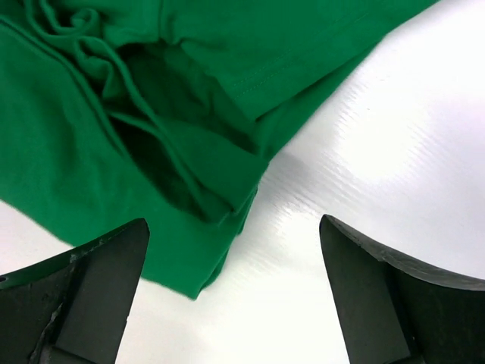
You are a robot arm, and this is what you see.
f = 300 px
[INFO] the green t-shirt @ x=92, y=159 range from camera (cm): 19.9
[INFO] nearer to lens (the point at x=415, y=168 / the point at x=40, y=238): point at x=415, y=168
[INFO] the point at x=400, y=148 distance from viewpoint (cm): 18.4
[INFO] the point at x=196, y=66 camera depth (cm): 17.7
